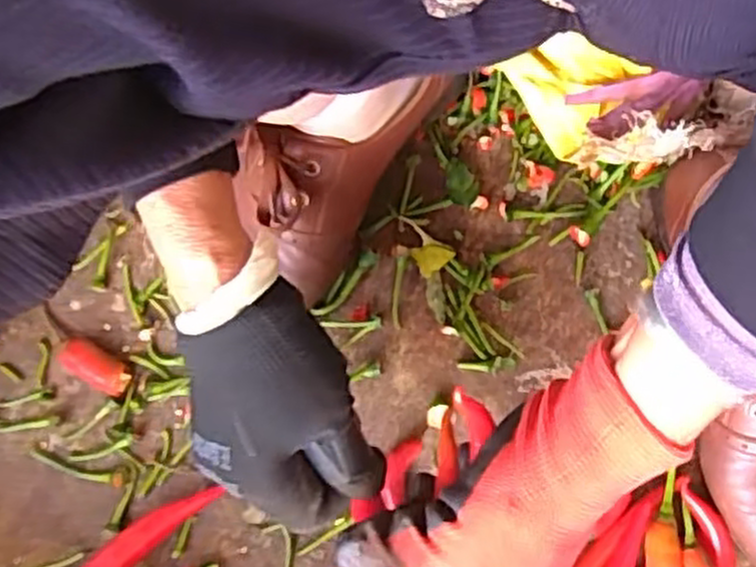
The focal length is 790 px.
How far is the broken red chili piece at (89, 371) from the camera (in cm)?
47.2
